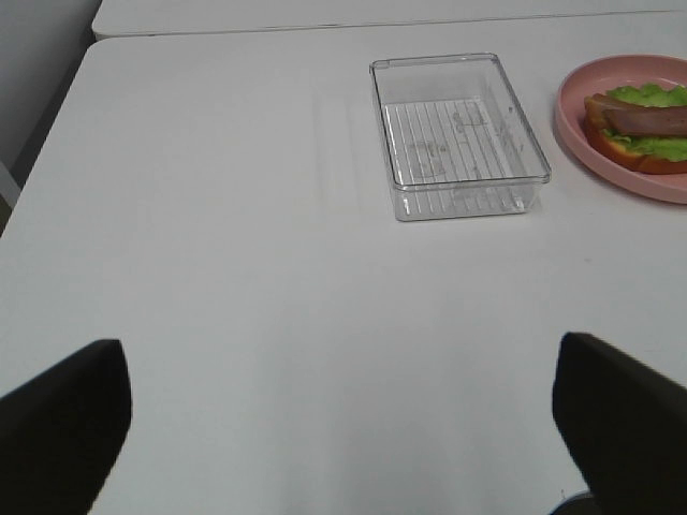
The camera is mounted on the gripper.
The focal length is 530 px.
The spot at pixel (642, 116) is 40 millimeters above the table.
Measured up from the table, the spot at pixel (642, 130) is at 34 millimeters.
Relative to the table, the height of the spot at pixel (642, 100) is 27 millimeters.
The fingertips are 237 millimeters off the table.
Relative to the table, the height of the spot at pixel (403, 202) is 19 millimeters.
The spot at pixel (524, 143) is 34 millimeters above the table.
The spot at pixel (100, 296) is 0 millimeters above the table.
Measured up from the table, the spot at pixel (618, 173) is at 19 millimeters.
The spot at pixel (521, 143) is 31 millimeters above the table.
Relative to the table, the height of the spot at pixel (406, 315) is 0 millimeters.
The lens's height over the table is 350 millimeters.
